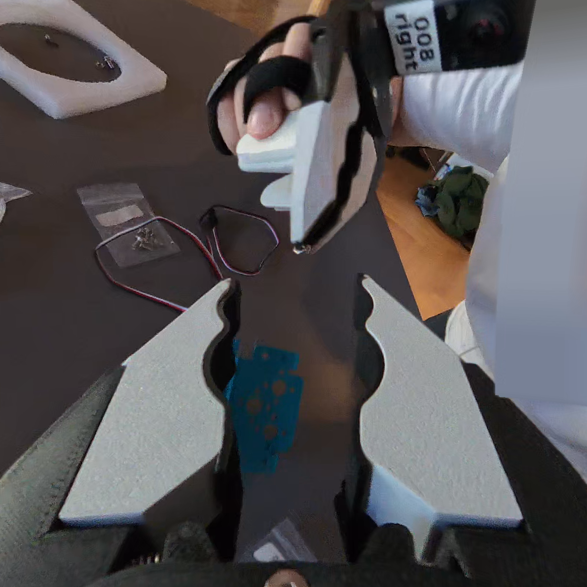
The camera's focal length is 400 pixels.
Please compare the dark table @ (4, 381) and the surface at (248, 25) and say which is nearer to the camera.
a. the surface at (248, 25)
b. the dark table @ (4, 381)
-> b
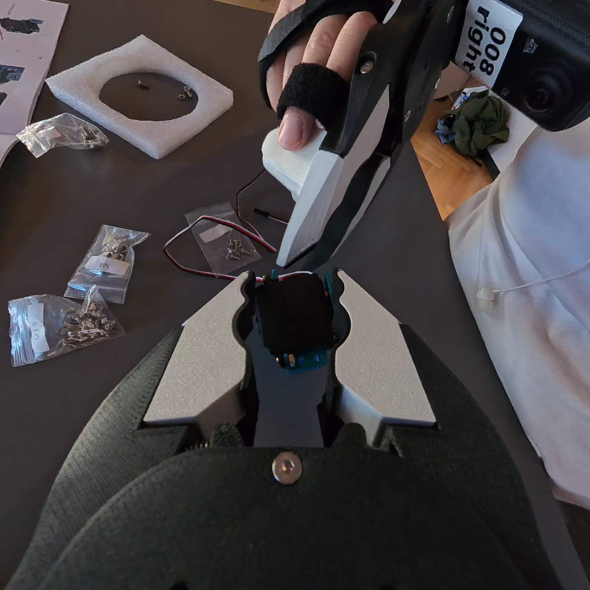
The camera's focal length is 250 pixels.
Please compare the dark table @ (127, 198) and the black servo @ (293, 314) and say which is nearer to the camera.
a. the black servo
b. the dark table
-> a
